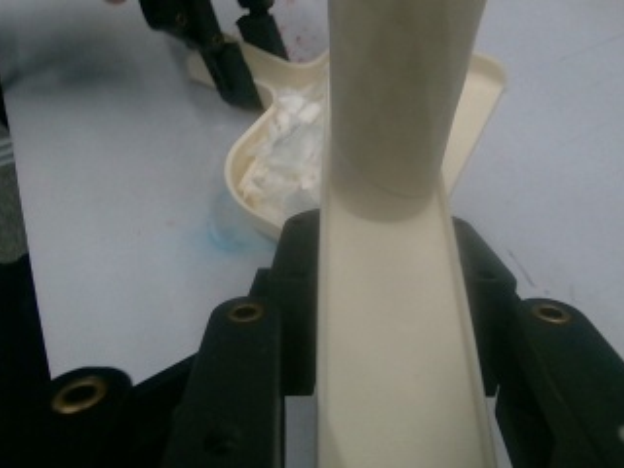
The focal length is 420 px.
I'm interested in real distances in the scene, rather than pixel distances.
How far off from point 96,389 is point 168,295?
0.465ft

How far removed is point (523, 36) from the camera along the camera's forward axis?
295 millimetres

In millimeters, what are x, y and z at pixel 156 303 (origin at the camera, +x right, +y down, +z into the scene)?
(-71, 32, 198)

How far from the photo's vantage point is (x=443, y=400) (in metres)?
0.068

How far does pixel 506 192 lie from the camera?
222mm

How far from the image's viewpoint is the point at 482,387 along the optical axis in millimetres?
69

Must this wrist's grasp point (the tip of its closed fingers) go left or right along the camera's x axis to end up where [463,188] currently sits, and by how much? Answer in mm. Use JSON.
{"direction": "right", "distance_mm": 66}

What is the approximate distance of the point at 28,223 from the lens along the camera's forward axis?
22.7cm

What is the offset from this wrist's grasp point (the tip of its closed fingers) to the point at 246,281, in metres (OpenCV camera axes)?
(-0.046, 0.014, 0.090)

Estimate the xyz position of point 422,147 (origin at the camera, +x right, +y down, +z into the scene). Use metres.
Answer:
(0.021, -0.017, 0.080)

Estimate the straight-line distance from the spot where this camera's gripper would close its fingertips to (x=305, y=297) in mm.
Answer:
35

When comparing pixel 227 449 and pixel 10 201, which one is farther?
pixel 10 201

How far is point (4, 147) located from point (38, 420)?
4.755ft

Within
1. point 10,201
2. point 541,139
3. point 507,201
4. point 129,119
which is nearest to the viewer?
point 507,201

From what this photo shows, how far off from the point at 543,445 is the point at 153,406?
0.059 meters

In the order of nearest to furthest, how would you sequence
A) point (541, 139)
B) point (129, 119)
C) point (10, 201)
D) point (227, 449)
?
point (227, 449) < point (541, 139) < point (129, 119) < point (10, 201)

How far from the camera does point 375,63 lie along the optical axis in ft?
0.223

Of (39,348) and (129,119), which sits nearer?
(39,348)

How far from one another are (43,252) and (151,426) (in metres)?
0.186

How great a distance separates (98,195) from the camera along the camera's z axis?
233 millimetres

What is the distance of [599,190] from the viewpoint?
22.0 cm

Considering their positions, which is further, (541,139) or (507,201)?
(541,139)

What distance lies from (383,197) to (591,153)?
0.210 m

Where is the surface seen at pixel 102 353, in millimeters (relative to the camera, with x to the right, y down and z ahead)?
(-90, 52, 187)

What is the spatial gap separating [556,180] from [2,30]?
0.385 meters

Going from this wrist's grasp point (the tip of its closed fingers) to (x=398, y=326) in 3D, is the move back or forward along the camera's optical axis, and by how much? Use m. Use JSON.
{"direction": "back", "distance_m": 0.036}

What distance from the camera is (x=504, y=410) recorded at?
0.237 ft
